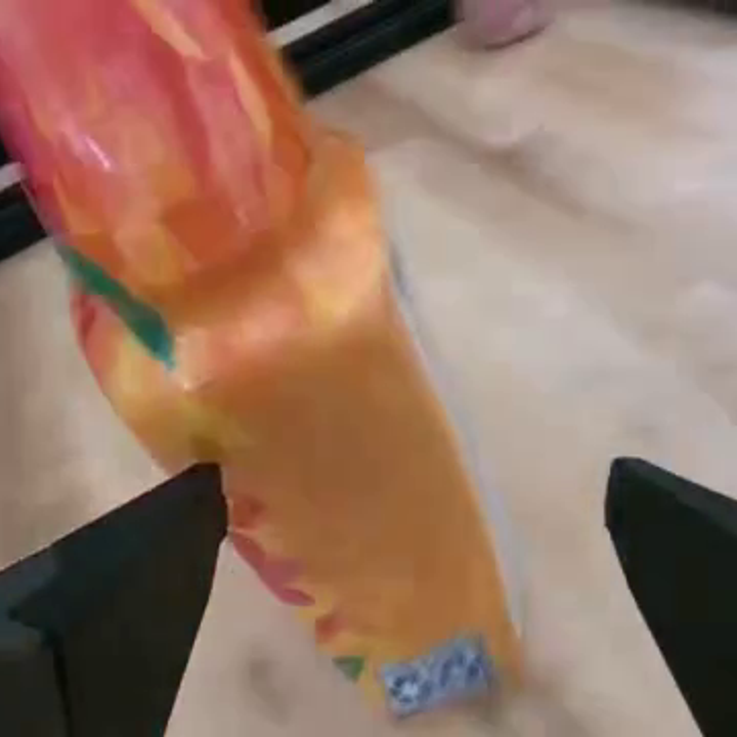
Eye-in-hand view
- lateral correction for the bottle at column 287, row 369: left: 0.02 m
